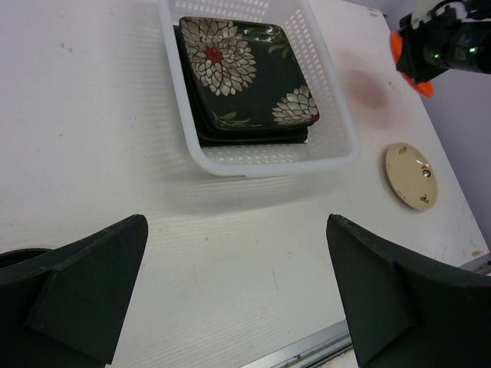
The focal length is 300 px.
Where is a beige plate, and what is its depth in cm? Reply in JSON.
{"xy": [411, 175], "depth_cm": 62.9}
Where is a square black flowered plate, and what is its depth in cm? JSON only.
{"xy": [249, 84], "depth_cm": 45.0}
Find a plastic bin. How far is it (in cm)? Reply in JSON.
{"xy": [331, 147], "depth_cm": 46.1}
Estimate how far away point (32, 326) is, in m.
0.071
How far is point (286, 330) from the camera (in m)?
0.403
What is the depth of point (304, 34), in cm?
49.9
